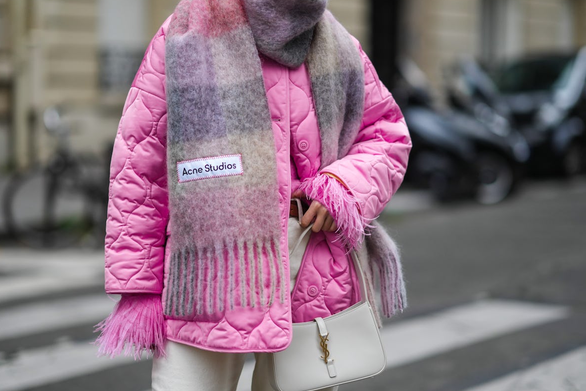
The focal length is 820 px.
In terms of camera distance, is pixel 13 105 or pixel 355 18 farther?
pixel 355 18

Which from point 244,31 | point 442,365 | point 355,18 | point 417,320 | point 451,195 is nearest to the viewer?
point 244,31

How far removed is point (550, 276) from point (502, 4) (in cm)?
1550

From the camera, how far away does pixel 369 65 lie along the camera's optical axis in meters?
2.28

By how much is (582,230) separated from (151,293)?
6592mm

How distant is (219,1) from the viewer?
205cm

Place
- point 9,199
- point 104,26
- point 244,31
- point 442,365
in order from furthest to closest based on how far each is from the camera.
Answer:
point 104,26, point 9,199, point 442,365, point 244,31

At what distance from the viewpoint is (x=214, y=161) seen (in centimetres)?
198

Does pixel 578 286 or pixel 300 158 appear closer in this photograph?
pixel 300 158

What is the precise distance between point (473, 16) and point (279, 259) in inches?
705

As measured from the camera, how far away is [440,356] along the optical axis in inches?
176

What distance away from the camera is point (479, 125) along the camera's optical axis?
10.1 metres

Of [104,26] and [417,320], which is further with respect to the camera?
[104,26]

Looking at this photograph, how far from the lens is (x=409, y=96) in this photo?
10.0m

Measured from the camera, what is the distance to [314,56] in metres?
2.11

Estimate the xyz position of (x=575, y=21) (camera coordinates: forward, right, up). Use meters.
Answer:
(23.35, 8.03, 4.93)

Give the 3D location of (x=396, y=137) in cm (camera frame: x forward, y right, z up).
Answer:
(226, 28, 16)

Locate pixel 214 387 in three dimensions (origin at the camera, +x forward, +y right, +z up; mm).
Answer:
(2088, -199, -485)

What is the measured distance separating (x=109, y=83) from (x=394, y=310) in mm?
10651

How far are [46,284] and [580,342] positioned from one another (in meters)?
3.86

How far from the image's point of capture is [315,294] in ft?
6.91

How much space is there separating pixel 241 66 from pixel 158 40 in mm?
236

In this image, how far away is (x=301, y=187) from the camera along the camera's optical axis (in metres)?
2.10
